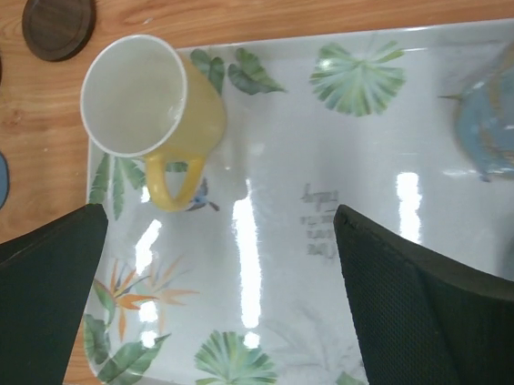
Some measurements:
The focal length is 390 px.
Q: One statement says the yellow cup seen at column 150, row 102 is right of the image centre; another says it is left. Which should be rejected, the first or the second?
A: The first
Q: In the camera view, which side of the yellow cup, left or right, faces toward the gripper?
A: Right
